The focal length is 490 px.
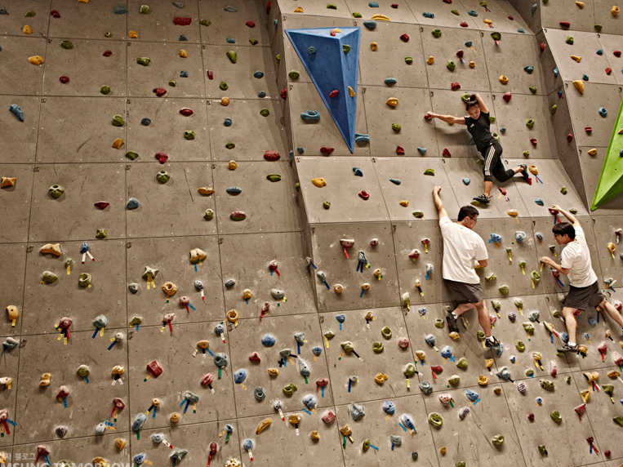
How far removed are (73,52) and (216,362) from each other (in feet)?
11.9

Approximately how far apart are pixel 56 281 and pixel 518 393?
452 centimetres

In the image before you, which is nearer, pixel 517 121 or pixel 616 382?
pixel 616 382

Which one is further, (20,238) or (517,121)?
(517,121)

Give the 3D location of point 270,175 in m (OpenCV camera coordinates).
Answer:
(-0.44, -0.62, 5.24)

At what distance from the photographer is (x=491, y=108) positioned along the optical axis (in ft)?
19.9

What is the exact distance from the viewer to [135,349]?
4.31 meters

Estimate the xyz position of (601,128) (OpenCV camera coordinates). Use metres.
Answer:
(3.64, -1.32, 6.08)

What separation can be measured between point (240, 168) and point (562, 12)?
16.1 ft

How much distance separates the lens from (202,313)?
14.9 feet

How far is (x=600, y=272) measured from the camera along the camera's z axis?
219 inches

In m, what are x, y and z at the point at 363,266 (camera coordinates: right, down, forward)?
(0.53, 0.33, 4.93)

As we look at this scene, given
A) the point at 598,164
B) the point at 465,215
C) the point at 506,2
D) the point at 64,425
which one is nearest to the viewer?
the point at 64,425

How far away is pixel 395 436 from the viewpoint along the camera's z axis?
4.40 meters

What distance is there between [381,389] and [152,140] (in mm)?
3389

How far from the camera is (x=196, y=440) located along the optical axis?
412 cm

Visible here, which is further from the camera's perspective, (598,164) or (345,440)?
(598,164)

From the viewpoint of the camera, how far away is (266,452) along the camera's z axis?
13.7 ft

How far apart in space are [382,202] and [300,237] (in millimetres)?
959

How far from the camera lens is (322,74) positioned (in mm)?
5553

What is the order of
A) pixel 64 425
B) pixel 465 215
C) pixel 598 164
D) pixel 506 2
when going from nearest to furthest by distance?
pixel 64 425, pixel 465 215, pixel 598 164, pixel 506 2

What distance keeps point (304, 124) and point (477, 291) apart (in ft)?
8.37

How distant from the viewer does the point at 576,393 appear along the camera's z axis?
16.2ft
